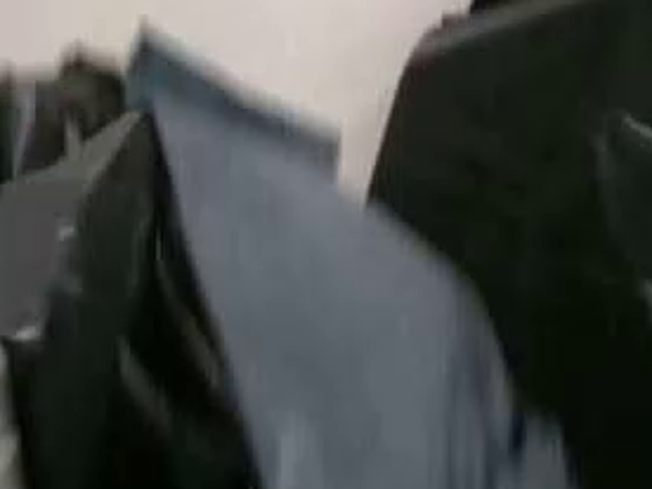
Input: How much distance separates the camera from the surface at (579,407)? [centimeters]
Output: ~41 cm
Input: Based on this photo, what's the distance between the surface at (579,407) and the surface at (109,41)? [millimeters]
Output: ~403 mm
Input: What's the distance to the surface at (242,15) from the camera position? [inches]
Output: ~21 in
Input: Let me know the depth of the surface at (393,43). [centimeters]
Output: ~46 cm
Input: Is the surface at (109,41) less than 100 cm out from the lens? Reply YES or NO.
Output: YES
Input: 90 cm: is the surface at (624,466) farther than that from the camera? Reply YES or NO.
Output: NO
